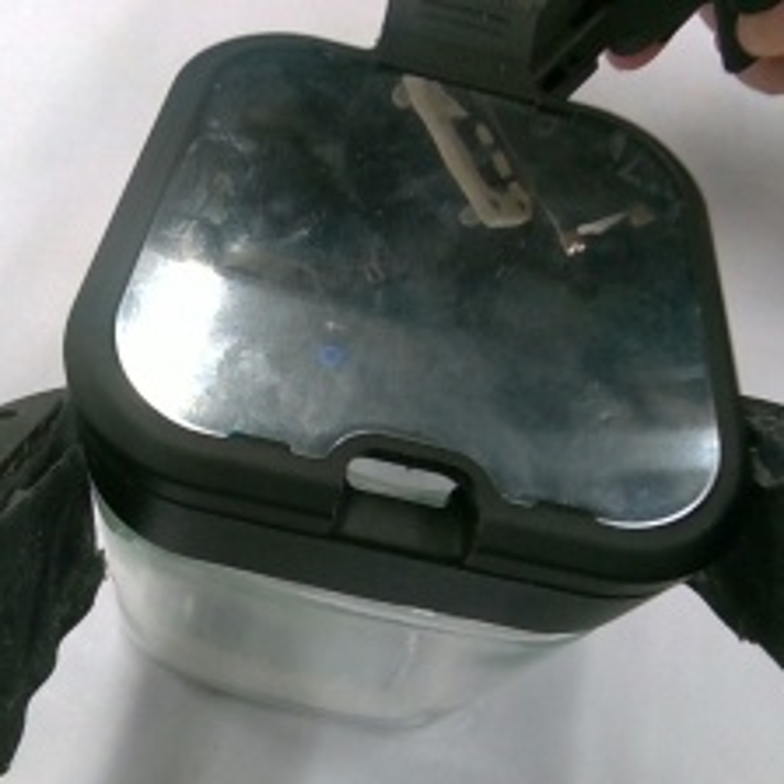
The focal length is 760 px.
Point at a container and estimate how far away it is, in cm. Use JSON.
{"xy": [400, 369], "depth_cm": 8.3}
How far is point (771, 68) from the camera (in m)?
0.184
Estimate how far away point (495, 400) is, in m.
0.082
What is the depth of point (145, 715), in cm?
13.8
